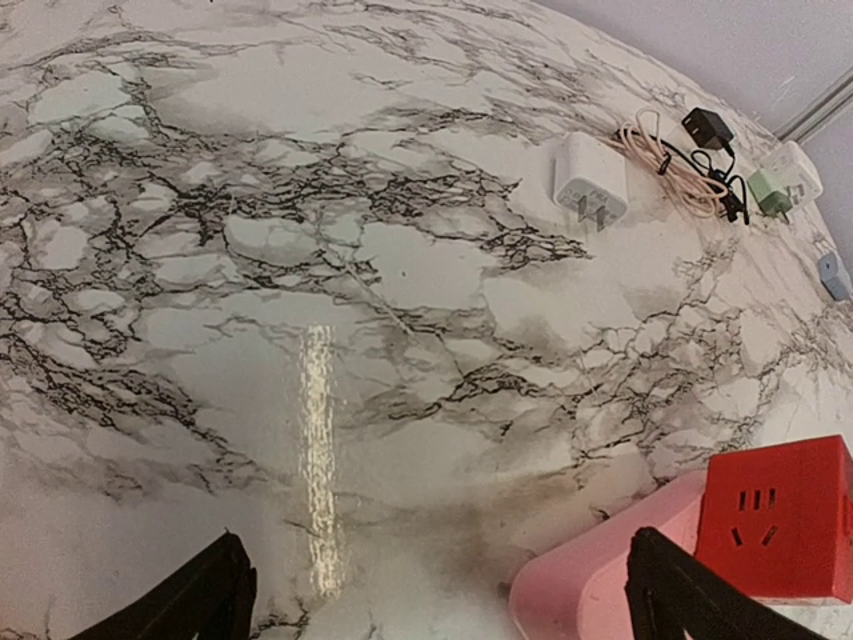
Which lies at a smaller distance from the gripper's fingertips, the black adapter at x=707, y=127 or the red cube at x=775, y=526?
The red cube

Taking the white charger at x=591, y=172 as the fixed target, in which direction, right or left, must the red cube at x=775, y=526 travel within the frame?
Left

If the robot picked up the white charger at x=591, y=172, which way would it have to carry it in the image to reach the red cube at x=775, y=526, down or up?
Down

is the black adapter at x=707, y=127 closer to the camera than the white charger at x=591, y=172 or farther? one word please
Farther

